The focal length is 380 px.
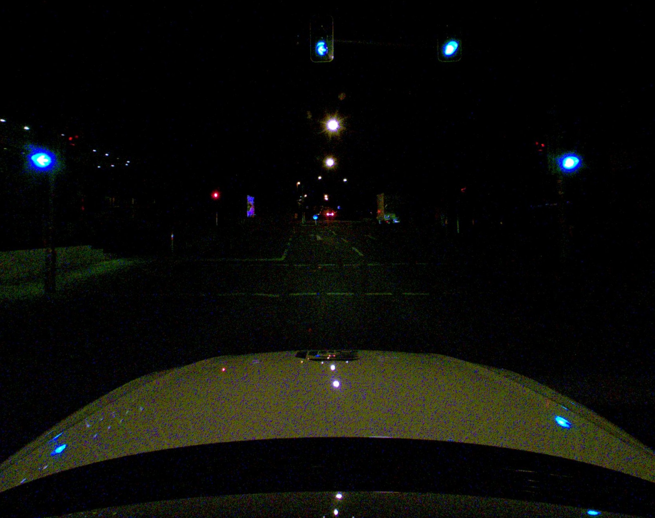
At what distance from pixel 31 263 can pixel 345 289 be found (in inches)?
283

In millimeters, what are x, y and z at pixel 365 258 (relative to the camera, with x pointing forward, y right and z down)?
(12280, 1242, -20)

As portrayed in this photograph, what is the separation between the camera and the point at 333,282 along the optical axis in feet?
27.1

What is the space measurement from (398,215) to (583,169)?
13.6 meters

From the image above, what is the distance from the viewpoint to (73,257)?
33.2 ft

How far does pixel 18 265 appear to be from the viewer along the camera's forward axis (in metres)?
8.37

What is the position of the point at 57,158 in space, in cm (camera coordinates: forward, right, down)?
(732, -534, -195)

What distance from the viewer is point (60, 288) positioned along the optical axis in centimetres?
766

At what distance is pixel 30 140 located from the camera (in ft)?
26.9

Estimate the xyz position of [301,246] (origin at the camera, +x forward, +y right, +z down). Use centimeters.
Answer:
(1660, -107, -52)

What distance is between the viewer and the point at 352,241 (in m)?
19.4

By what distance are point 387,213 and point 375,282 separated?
23430mm

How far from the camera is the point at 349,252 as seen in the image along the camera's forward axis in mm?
14221

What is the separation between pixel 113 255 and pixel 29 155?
4786 millimetres

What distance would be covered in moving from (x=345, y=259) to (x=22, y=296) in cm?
806

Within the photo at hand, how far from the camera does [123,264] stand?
10875 millimetres

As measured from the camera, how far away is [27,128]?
7161 millimetres
